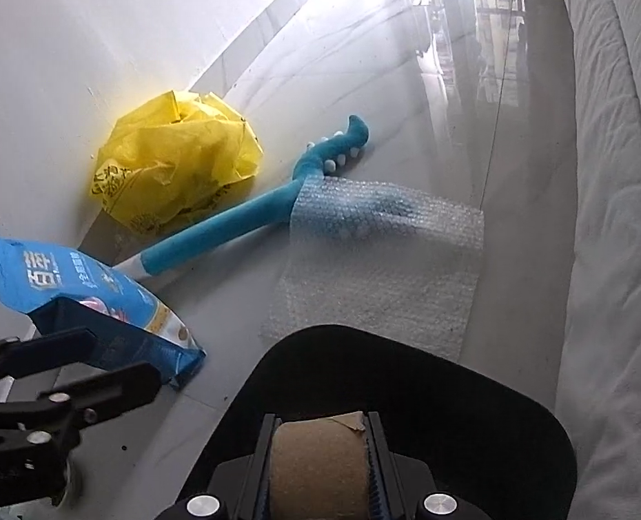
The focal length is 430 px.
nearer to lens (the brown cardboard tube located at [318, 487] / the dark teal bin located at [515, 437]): the brown cardboard tube
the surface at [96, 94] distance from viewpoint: 74 centimeters
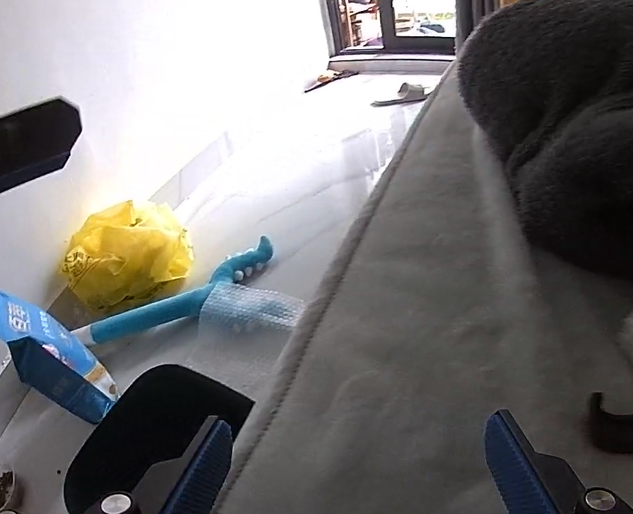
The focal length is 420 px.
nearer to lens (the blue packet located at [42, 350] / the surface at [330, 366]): the surface at [330, 366]
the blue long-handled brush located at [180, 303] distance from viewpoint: 88 centimeters
